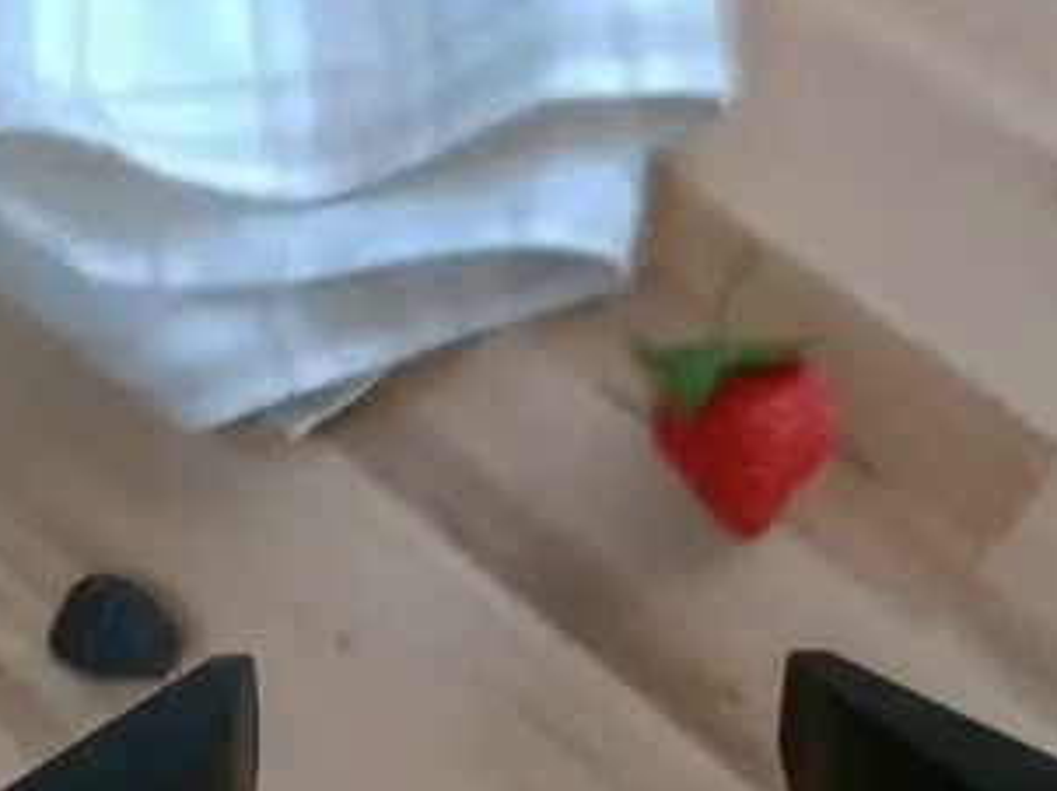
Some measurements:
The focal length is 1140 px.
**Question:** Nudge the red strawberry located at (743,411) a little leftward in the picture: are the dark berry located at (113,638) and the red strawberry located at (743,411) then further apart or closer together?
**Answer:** Closer together

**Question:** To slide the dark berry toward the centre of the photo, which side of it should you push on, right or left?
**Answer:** Left

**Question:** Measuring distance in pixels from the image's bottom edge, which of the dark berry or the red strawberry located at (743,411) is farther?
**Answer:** The red strawberry

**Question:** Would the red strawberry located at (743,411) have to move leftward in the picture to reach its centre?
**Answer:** Yes

